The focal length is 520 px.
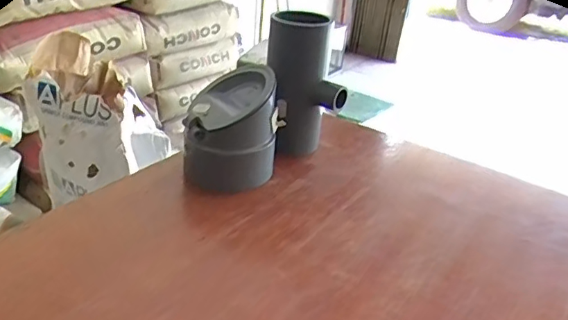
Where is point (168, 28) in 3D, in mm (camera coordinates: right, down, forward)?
(-320, -364, 1430)

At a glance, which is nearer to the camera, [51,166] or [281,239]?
[281,239]

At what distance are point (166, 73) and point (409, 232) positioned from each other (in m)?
1.131

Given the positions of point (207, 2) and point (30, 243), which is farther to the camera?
point (207, 2)

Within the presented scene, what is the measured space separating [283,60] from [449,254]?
10.34 inches

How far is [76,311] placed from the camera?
0.360 meters

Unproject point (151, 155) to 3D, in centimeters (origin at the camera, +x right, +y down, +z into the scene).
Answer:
(-22.1, -0.8, 86.2)

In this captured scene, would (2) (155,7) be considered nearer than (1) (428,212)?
No

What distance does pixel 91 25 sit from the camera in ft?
3.905

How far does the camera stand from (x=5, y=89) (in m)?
1.117

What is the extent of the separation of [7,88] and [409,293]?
102.7 cm

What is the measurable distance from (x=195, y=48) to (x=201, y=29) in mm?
59

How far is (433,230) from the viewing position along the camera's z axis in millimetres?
489

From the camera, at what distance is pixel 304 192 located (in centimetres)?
53.1

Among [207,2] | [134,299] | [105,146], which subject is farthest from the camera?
[207,2]

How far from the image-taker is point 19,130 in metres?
1.087

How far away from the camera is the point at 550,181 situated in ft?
1.885

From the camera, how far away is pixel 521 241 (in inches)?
19.19

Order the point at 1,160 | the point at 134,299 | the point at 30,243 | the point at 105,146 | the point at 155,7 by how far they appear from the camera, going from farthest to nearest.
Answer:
1. the point at 155,7
2. the point at 1,160
3. the point at 105,146
4. the point at 30,243
5. the point at 134,299

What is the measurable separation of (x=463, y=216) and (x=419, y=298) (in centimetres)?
14.2

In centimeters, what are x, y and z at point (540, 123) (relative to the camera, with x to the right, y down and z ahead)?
(22.9, -3.2, 46.6)

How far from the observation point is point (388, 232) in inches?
19.08

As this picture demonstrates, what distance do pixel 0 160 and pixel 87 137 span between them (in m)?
0.419
